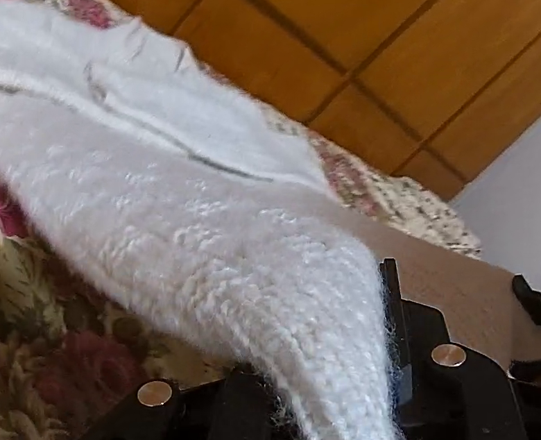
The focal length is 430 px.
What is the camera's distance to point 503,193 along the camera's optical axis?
1.32m

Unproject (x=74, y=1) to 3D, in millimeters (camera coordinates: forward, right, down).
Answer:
(446, -261, -254)

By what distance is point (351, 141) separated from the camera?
104.7cm

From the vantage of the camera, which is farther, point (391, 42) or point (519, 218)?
point (519, 218)

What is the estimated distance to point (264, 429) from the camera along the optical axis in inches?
2.71

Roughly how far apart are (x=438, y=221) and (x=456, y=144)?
0.28 metres

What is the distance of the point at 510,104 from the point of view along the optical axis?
114.9 centimetres

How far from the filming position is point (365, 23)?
0.79m

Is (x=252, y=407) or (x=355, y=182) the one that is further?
(x=355, y=182)

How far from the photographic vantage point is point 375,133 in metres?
1.05

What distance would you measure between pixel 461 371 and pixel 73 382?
18.5cm

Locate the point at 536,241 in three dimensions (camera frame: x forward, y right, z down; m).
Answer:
(1.209, 0.861, 0.090)

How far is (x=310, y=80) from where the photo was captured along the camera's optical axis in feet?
2.83

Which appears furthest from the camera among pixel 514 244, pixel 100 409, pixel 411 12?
pixel 514 244

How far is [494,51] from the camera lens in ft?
3.12

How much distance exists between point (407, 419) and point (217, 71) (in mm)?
781

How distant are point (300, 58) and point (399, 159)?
49.9 centimetres
